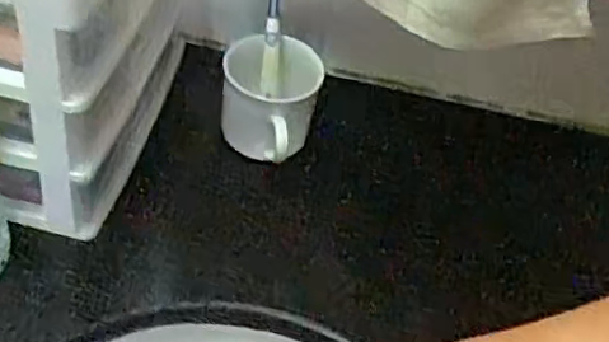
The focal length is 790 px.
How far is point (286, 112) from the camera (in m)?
0.586
